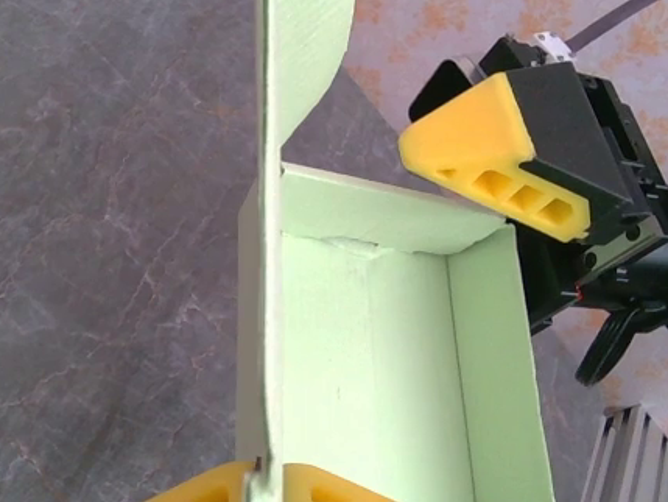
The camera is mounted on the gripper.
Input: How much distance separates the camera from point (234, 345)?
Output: 15 in.
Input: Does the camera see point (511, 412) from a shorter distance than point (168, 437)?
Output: Yes.
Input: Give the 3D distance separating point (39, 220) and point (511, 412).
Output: 10 in.
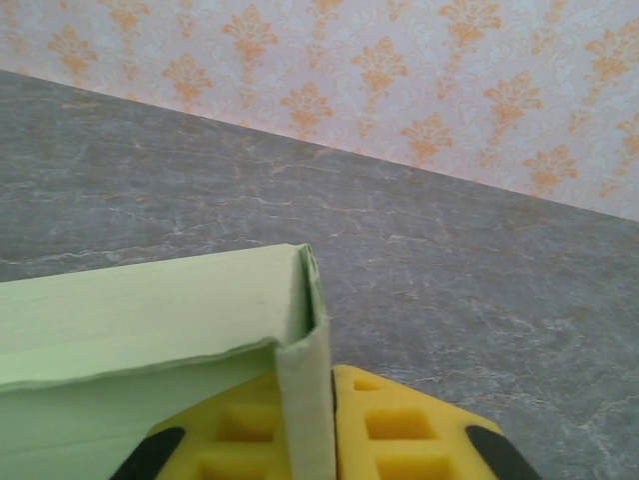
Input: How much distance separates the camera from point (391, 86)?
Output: 17 in.
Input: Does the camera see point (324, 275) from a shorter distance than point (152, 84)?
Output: Yes.
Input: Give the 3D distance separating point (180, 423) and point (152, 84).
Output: 19 in.
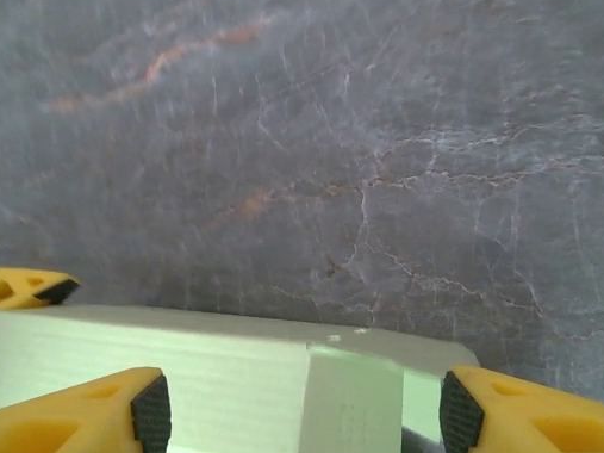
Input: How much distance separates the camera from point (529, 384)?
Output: 3 in.
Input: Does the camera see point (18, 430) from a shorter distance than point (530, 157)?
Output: Yes.
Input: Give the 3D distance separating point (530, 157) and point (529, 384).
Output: 6 in.
